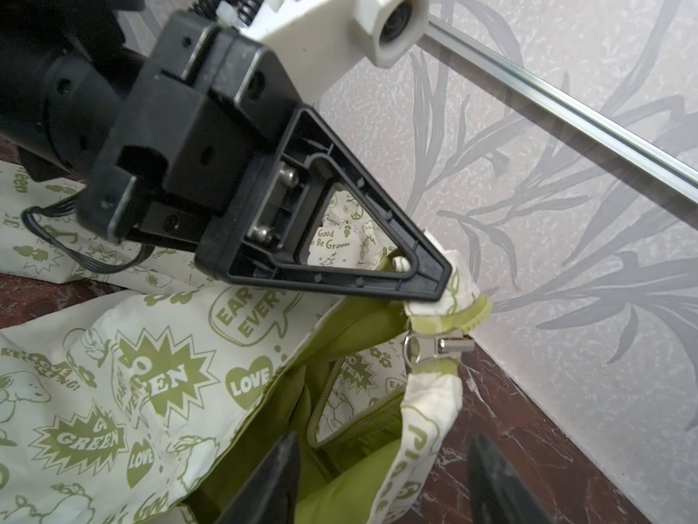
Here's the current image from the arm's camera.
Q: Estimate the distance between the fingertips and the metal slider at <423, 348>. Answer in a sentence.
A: The gap between the jaw tips and the metal slider at <423, 348> is about 1.5 in.
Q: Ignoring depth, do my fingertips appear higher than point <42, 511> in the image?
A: Yes.
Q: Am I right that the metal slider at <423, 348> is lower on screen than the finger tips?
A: No.
